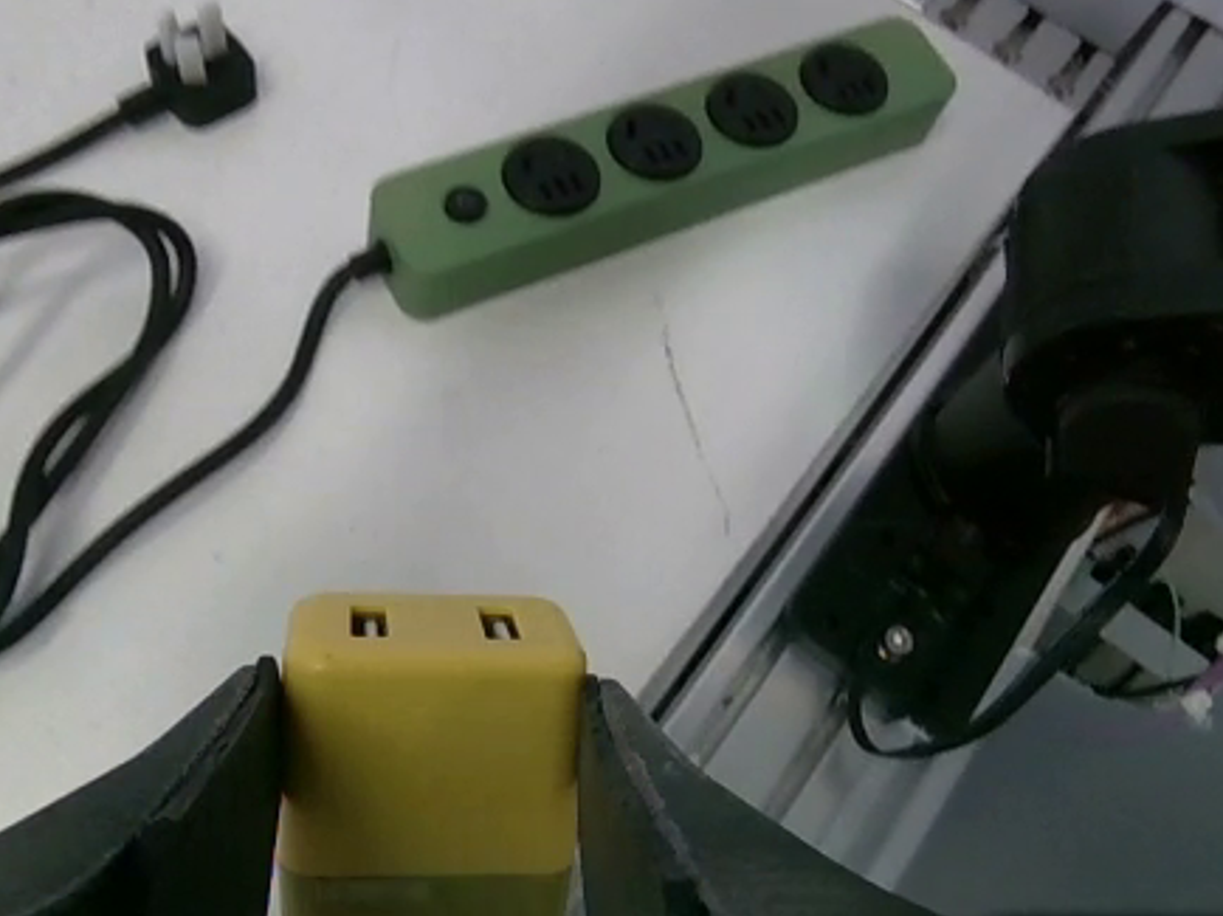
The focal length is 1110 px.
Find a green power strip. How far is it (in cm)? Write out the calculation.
Location: (655, 162)
Edges: (643, 99), (688, 227)
Span in the image = √((688 − 643)² + (227 − 99)²) = 136 px
Actual span ≈ 5.1 cm
Distance from the camera = focal length × actual span / span in the image = 1110 × 5.1 / 136 = 41.6 cm
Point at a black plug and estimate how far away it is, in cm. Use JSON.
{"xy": [195, 71], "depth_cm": 41.7}
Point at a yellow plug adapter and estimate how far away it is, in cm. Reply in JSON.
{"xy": [429, 765], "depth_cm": 14.3}
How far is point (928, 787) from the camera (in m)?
0.364
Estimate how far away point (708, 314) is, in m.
0.427
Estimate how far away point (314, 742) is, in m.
0.140
